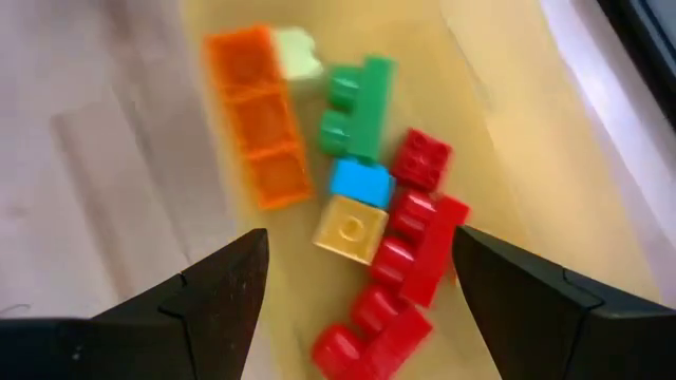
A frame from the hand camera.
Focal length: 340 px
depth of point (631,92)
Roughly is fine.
10 in
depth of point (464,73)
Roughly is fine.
10 in
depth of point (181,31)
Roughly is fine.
9 in
